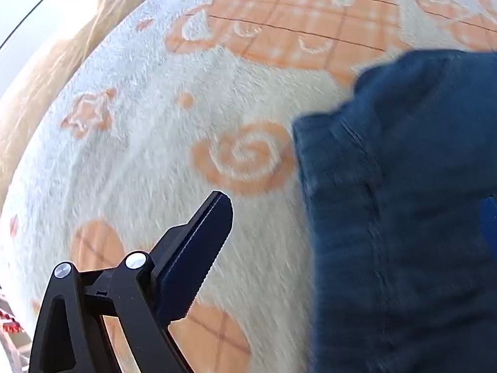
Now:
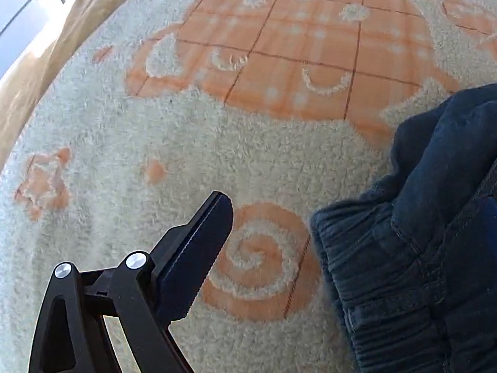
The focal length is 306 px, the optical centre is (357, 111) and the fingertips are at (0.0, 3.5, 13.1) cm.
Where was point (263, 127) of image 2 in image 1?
[267, 72]
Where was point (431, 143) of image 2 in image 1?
[378, 77]
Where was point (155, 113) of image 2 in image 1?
[189, 63]
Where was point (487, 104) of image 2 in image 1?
[427, 58]
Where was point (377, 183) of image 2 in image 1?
[340, 105]
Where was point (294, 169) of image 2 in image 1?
[286, 99]
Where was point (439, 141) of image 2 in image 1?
[383, 77]
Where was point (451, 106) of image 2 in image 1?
[399, 58]
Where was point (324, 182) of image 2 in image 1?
[306, 106]
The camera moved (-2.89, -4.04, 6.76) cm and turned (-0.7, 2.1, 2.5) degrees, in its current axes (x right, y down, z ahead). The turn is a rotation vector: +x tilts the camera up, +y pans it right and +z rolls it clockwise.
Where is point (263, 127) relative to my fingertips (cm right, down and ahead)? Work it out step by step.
In image 1: (267, 72)
Lens distortion: small
Without the rotation = (267, 72) rotated by (0.7, -2.1, -2.5) degrees = (253, 72)
Shift in y = 72 − 127 = -55 px
Pixels from centre = 72 − 111 = -39 px
Depth = (focal length × move down − pixels from centre × move ahead) / shift = (306 × (-4.04) − (-39) × 6.76) / (-55) = (-1236.24 − (-263.64)) / (-55) = -972.6 / (-55) = 17.7 cm
Right of the camera ≈ -5.6 cm
Down from the camera ≈ 0.9 cm
From the fingertips = (right, down, depth) − fingertips = (-5.6, 0.9, 17.7) − (0.0, 3.5, 13.1) = (-5.6, -2.6, 4.6) cm
Would closing now pinch that exact spot? no
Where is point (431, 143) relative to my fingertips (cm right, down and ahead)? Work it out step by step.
In image 1: (378, 77)
Lens distortion: small
Without the rotation = (378, 77) rotated by (0.7, -2.1, -2.5) degrees = (365, 73)
Shift in y = 73 − 143 = -70 px
Pixels from centre = 73 − 111 = -38 px
Depth = (focal length × move down − pixels from centre × move ahead) / shift = (306 × (-4.04) − (-38) × 6.76) / (-70) = (-1236.24 − (-256.88)) / (-70) = -979.36 / (-70) = 14.0 cm
Right of the camera = (x − centre x) × depth / focal length = (431 − 357) × 14.0 / 306 = 3.4 cm
Down from the camera = (y − centre y) × depth / focal length = (143 − 111) × 14.0 / 306 = 1.5 cm
From the fingertips = (right, down, depth) − fingertips = (3.4, 1.5, 14.0) − (0.0, 3.5, 13.1) = (3.4, -2.0, 0.9) cm
Would closing now pinch that exact spot? maybe
